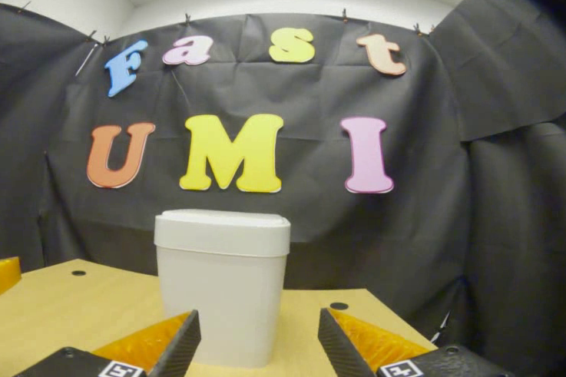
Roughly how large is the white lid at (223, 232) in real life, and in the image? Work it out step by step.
Physical span ≈ 18.4 cm
Edge pixels: (155, 228), (289, 237)
Span in the image = √((289 − 155)² + (237 − 228)²) = 134 px
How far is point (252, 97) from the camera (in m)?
0.812
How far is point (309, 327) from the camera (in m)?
0.503
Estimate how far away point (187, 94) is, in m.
0.829
